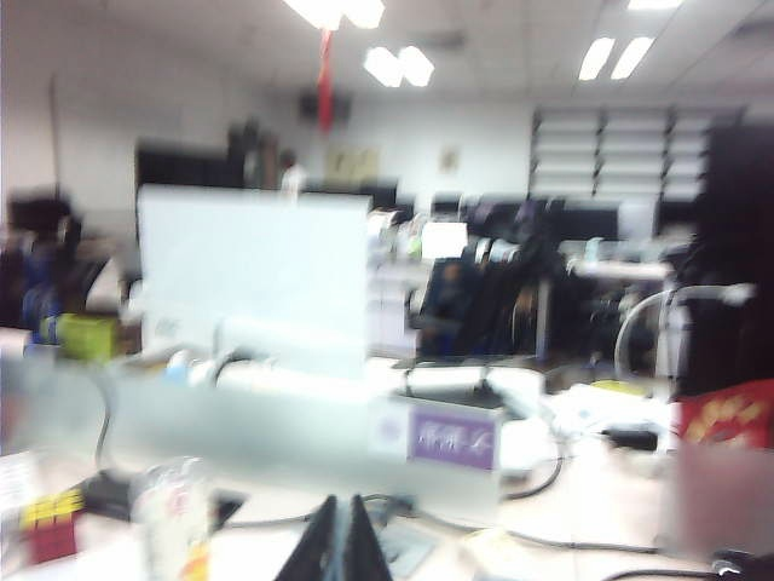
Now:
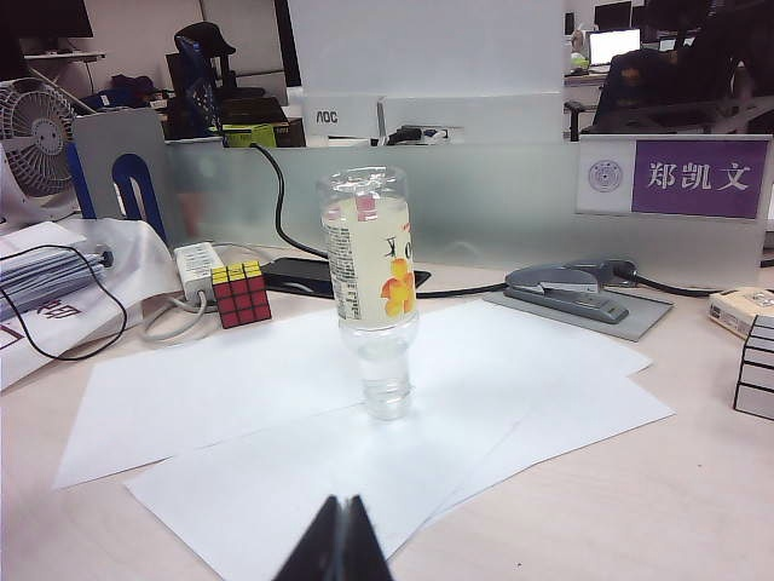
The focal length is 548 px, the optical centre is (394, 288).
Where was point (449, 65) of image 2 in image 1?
[279, 308]
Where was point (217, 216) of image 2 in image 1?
[37, 421]
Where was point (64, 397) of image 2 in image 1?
out of view
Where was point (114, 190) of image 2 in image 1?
out of view
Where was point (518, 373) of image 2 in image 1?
out of view
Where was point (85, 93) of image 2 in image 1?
out of view
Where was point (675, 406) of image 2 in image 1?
out of view
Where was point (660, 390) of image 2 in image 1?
out of view
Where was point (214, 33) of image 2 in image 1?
[65, 198]
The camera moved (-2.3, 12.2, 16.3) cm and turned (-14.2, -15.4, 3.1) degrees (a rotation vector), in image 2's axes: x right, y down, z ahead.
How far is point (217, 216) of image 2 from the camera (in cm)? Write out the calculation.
In image 1: (37, 421)
Lens distortion: small
Without the rotation = (37, 421) rotated by (14.2, 15.4, -3.1) degrees = (229, 287)
Shift in y = 287 - 216 = 71 px
Pixels from centre = 287 - 288 = -1 px
Depth = (focal length × move down - pixels from centre × move ahead) / shift = (548 × 12.2 - (-1) × 16.3) / 71 = (6685.6 - (-16.3)) / 71 = 6701.9 / 71 = 94.4 cm
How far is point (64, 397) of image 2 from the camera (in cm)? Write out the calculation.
In image 1: out of view, so can't triangulate
Estimated depth ≈ 54.3 cm
